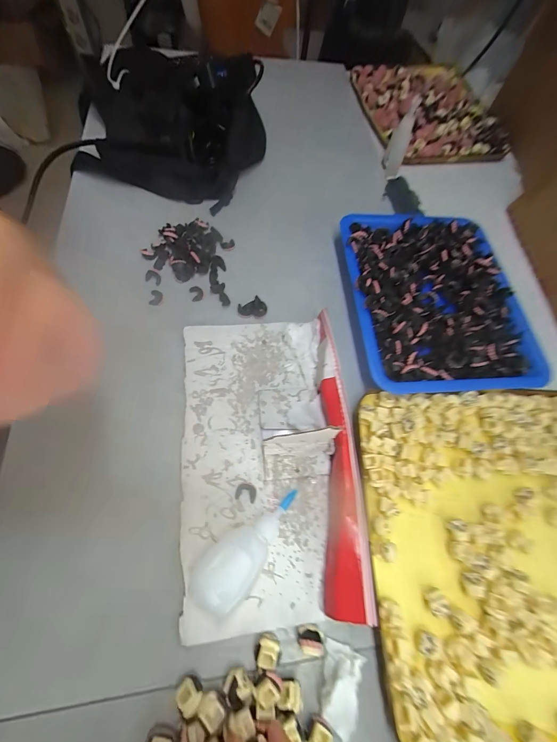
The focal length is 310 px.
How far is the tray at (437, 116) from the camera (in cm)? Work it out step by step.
Endpoints: (351, 71), (508, 151)
Real size ≈ 29.0 cm
Size in the image = sqrt((508 - 351)^2 + (151 - 71)^2) = 176 px
Distance from the camera = focal length * real size / size in the image = 310 * 29.0 / 176 = 51.1 cm
